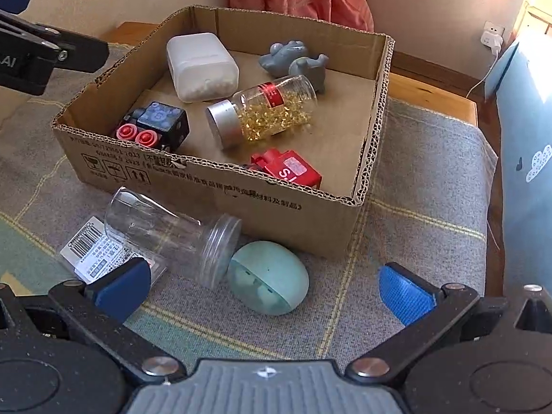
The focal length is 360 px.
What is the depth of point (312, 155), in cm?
31.1
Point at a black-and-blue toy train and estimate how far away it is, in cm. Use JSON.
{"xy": [156, 125], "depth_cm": 28.0}
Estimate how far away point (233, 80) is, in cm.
35.1
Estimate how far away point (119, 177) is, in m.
0.273
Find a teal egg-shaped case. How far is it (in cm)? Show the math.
Position in the image: (269, 278)
Edge pixels: (246, 306), (289, 250)
Size in pixels = sqrt((289 - 246)^2 + (306 - 250)^2) = 71 px
True size ≈ 5.1 cm
Distance = focal length * true size / size in pixels = 360 * 5.1 / 71 = 25.9 cm
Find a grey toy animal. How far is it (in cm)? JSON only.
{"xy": [298, 64], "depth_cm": 34.3}
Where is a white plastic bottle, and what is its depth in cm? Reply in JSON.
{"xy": [202, 66], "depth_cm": 33.1}
